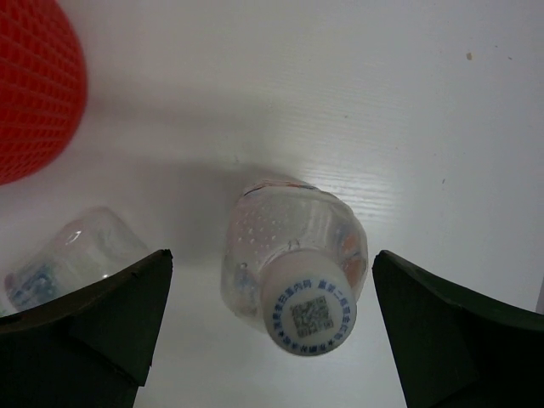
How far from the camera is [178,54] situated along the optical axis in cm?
27.0

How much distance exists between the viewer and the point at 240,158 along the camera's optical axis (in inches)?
11.18

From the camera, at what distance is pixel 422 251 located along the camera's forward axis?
1.003 feet

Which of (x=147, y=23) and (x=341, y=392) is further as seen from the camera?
(x=341, y=392)

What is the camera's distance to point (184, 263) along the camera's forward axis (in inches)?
11.51

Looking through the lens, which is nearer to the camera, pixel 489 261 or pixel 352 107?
pixel 352 107

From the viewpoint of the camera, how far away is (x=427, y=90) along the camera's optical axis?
0.287 meters

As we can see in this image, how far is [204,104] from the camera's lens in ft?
0.907

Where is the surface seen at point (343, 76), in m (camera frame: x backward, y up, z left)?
(-0.281, 0.111, -0.055)

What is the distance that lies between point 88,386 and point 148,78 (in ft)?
0.815

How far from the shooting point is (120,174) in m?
0.279

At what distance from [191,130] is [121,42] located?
8.8cm

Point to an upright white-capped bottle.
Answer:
[289,246]

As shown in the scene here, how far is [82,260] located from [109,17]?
191 millimetres

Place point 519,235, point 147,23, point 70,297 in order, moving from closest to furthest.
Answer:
point 70,297 < point 147,23 < point 519,235

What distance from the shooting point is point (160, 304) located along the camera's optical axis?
0.133 meters

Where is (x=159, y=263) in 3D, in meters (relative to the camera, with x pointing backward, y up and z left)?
(-0.132, -0.022, 0.047)

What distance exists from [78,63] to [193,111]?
0.290ft
